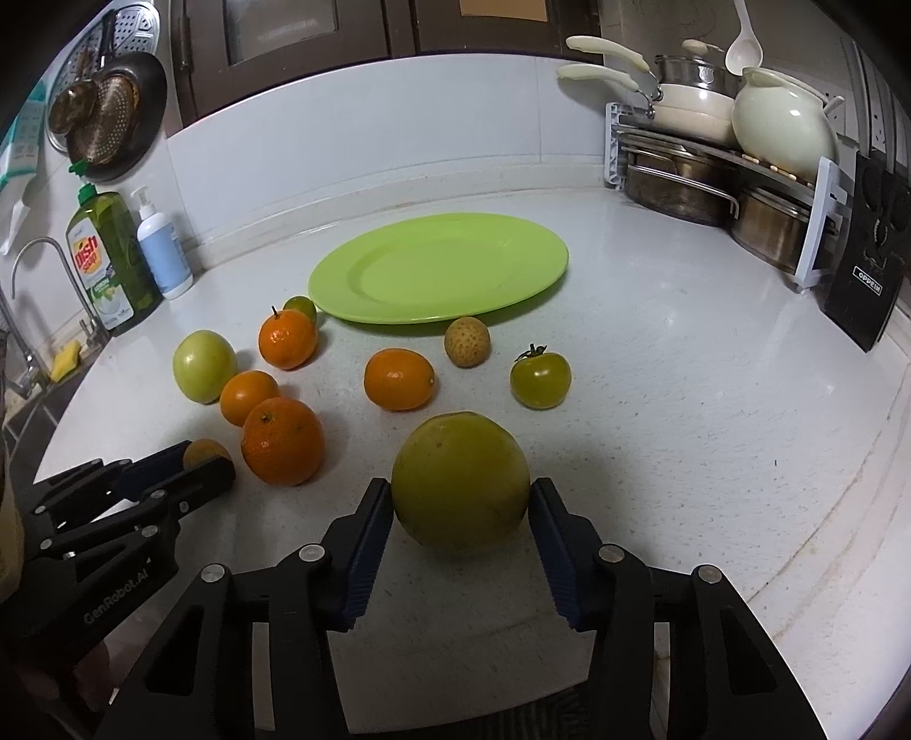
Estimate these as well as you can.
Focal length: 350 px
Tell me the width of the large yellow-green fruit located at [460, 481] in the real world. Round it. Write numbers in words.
Four centimetres.
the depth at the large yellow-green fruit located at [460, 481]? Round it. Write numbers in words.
Ten centimetres.
